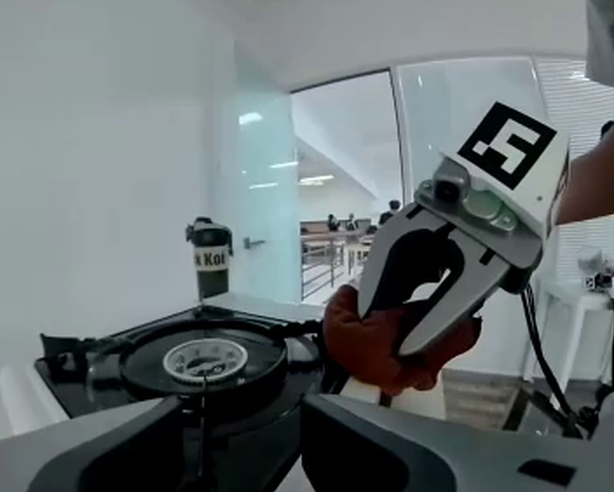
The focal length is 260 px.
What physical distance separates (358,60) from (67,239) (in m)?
2.355

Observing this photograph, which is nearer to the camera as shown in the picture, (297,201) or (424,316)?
(424,316)

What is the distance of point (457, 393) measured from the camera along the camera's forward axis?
1652 mm

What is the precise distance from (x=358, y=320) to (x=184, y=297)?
119.4cm

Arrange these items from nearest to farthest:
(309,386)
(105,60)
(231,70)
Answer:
(309,386) < (105,60) < (231,70)

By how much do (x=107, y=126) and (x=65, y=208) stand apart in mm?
383

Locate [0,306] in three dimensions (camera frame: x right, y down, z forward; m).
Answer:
(-0.908, 0.169, 0.447)

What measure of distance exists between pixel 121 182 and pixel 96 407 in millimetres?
1052

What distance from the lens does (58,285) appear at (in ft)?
2.080

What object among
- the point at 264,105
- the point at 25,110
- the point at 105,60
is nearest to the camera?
the point at 25,110

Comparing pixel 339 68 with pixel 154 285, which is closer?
pixel 154 285

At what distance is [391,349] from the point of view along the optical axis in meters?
0.176

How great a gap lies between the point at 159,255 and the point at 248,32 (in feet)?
7.754

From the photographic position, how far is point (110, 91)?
2.652 ft

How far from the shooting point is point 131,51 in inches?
34.53

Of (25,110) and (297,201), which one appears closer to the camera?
(25,110)

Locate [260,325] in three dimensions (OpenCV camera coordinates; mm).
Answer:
(-43, 77, 244)

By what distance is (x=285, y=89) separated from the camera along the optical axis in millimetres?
2176

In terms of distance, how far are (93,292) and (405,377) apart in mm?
1035

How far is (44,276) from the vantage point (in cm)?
59.1

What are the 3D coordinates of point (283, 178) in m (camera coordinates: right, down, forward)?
(-0.179, -0.544, 2.111)

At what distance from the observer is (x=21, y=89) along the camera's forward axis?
19.20 inches

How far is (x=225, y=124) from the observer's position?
4.837 ft
